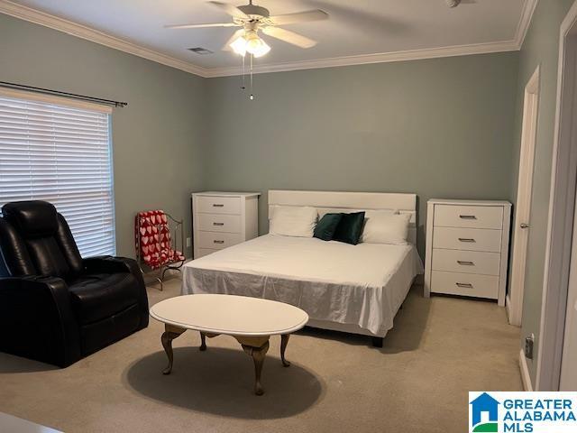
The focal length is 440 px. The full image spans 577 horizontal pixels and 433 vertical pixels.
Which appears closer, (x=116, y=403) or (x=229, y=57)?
(x=116, y=403)

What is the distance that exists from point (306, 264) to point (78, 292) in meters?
1.71

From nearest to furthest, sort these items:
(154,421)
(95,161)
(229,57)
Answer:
(154,421)
(95,161)
(229,57)

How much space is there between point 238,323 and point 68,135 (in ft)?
8.29

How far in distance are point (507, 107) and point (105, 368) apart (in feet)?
14.0

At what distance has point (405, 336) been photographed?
11.2 ft

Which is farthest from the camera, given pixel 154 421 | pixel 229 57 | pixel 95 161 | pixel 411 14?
pixel 229 57

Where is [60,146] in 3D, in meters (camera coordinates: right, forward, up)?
(-1.97, 3.82, 0.61)

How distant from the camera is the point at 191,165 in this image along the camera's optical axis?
18.1 ft

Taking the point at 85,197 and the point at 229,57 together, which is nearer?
the point at 85,197

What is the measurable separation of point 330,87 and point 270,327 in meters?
3.42

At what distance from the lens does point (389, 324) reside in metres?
3.14

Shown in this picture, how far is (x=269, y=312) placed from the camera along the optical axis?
268 centimetres

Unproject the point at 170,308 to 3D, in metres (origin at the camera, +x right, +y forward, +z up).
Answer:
(-0.74, 2.77, -0.57)

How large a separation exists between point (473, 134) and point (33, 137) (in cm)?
412

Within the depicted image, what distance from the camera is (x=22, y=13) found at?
3412 mm

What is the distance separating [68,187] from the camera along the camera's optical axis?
392cm

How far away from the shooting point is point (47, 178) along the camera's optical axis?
3729 mm

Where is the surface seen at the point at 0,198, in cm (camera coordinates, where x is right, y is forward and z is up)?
(-221, 339, 13)

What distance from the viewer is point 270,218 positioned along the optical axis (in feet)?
17.7

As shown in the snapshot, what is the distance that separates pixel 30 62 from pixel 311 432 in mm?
3446

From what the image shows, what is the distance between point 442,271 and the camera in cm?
440

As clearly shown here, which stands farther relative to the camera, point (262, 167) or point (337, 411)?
point (262, 167)
